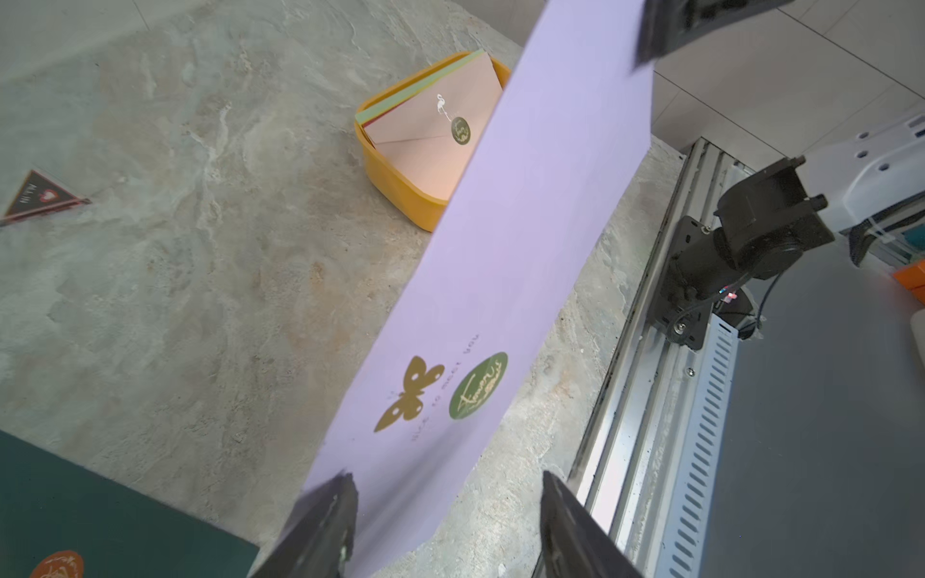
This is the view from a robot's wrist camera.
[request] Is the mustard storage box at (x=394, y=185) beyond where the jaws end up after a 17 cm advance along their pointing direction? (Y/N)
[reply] Y
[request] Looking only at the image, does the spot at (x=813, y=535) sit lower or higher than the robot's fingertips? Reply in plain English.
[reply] The spot at (x=813, y=535) is lower in the image.
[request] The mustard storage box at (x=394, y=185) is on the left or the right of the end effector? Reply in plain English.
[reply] The mustard storage box at (x=394, y=185) lies to the gripper's left.
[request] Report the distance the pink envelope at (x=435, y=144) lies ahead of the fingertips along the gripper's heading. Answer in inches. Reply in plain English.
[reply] The remaining forward travel before the fingers are even with the pink envelope at (x=435, y=144) is 13.2 in.
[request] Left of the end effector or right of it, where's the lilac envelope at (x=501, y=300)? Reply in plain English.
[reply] To bring the tool in line with the lilac envelope at (x=501, y=300), nudge it right.
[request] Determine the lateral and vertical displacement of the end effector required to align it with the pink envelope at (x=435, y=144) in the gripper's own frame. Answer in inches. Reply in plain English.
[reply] Aligning the claw with the pink envelope at (x=435, y=144) in gripper coordinates takes 0.7 in to the left and 2.7 in up.
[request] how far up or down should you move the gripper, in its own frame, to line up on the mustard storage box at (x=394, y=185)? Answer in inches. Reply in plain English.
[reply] The TCP, moving up or down in gripper coordinates to center on the mustard storage box at (x=394, y=185), needs to go 1.3 in up.
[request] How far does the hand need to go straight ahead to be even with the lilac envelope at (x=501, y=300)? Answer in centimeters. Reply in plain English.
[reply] Depth-wise, along the approach, the lilac envelope at (x=501, y=300) lies in front of the fingers by 3.7 cm.
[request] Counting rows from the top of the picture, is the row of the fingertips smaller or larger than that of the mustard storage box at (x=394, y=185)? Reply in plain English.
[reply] The row number is larger for the fingertips.
